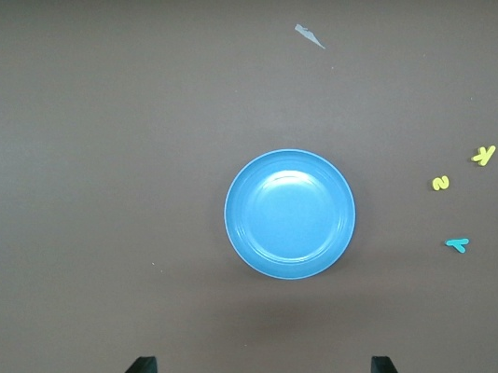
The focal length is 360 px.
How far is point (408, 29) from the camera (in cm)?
53.2
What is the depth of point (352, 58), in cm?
53.9
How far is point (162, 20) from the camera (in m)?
0.538
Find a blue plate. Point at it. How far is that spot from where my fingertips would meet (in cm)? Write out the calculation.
Where the fingertips would meet: at (265, 364), depth: about 16.4 cm
Blue plate: at (290, 212), depth: about 56.3 cm
Ahead = object depth - fingertip depth = 56.3 - 16.4 = 39.9 cm
Right of the fingertips: about 1.4 cm
Down from the fingertips: about -8.7 cm
Straight-line distance = sqrt(ahead^2 + right^2 + down^2) = sqrt(39.9^2 + 1.4^2 + (-8.7)^2) = 40.9 cm
